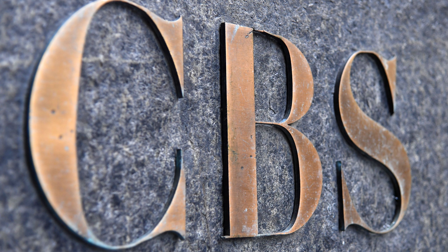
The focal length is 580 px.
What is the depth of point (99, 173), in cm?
69.5
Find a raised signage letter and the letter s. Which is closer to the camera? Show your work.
Raised signage letter: pixel (246, 134), depth ≈ 80.5 cm
Letter s: pixel (370, 142), depth ≈ 94.7 cm
Depths: 80.5 < 94.7
Closer to the camera: raised signage letter
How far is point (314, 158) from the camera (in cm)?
87.3
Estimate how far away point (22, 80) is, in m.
0.655
